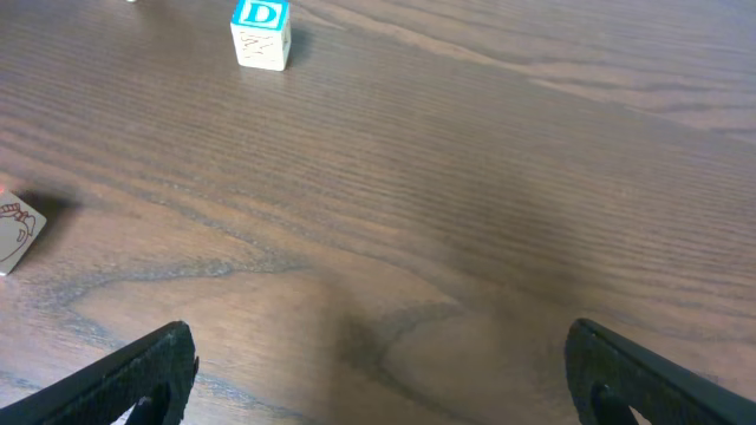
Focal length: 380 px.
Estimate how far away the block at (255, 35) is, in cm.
22.4
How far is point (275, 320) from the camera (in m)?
0.18
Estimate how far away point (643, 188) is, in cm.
24.5
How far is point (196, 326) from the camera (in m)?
0.17
